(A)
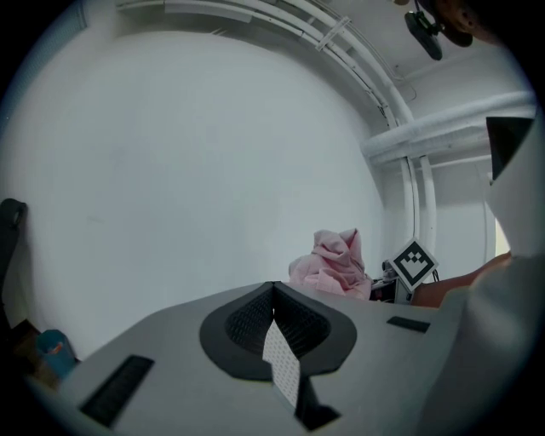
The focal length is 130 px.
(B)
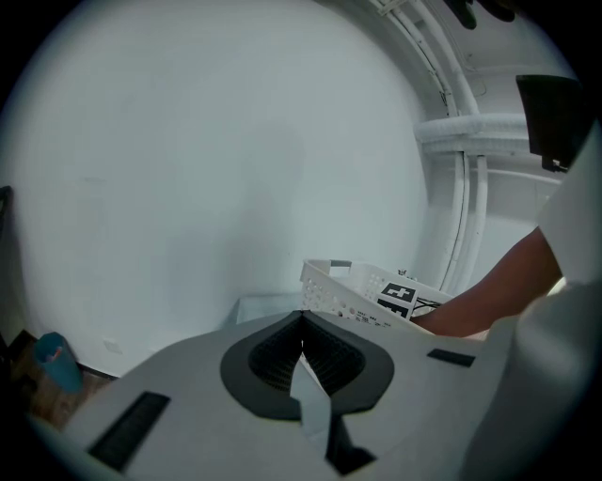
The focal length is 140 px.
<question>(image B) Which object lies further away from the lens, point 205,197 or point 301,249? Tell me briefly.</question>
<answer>It would be point 301,249.</answer>
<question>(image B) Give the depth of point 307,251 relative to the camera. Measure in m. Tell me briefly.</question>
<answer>Around 0.571 m.</answer>
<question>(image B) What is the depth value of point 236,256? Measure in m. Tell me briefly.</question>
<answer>The camera is 0.450 m from point 236,256.</answer>
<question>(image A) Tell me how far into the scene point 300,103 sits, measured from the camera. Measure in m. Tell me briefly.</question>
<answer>0.705 m.</answer>
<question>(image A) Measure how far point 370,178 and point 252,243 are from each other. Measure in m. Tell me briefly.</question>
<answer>Looks like 1.288 m.</answer>
